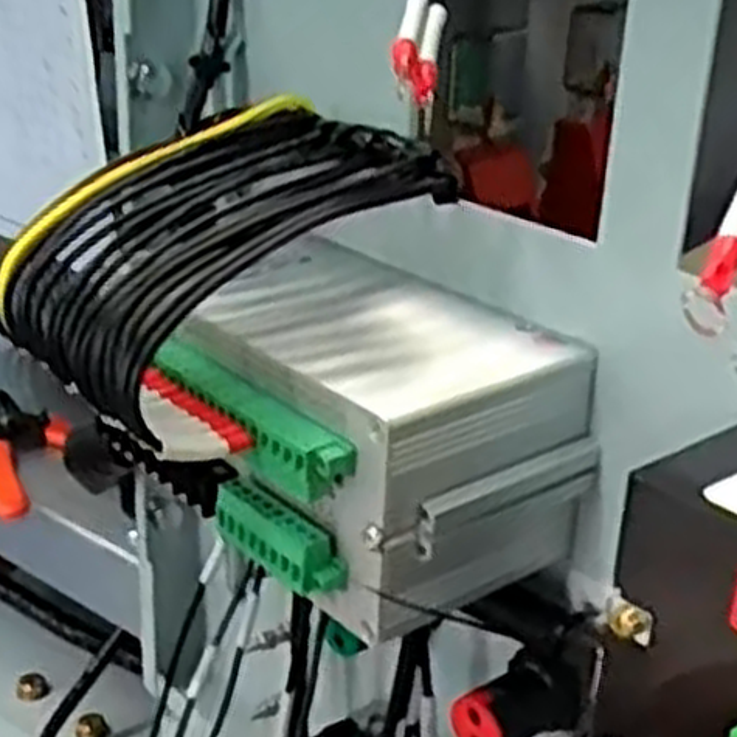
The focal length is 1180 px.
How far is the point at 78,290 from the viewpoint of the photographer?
319mm

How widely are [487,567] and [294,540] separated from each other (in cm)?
5.6

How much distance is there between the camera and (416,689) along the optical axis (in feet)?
1.261

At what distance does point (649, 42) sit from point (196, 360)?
0.484ft

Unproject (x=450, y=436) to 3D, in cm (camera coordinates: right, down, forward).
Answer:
(2.1, 1.7, 30.2)

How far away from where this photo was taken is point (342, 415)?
0.975 ft

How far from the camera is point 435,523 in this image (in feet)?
0.997

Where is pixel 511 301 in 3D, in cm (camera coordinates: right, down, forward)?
(4.2, -2.0, 35.2)

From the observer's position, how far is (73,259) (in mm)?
324

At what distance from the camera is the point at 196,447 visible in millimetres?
298

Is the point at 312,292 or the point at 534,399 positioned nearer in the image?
the point at 534,399

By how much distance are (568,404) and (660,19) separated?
4.04 inches

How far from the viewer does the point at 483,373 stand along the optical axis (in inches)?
12.40

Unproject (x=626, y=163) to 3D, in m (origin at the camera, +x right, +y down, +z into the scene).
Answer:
(0.067, -0.054, 0.316)

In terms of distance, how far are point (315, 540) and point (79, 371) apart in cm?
7.8

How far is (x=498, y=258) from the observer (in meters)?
0.358

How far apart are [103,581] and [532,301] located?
0.544 meters

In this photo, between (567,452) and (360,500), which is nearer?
(360,500)

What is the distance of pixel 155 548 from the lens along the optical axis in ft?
1.721

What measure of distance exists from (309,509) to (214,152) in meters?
0.108
